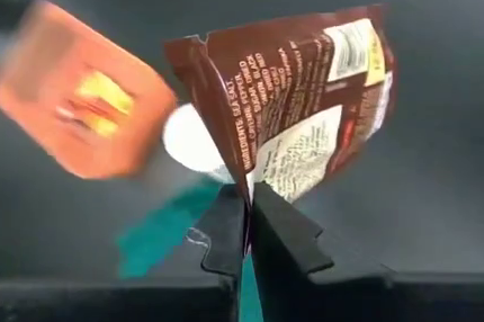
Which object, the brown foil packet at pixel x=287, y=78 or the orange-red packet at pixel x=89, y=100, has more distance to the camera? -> orange-red packet
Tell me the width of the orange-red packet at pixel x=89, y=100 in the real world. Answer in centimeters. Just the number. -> 19.9
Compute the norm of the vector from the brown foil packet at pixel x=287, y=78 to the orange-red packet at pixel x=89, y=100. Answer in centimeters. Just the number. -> 34.0
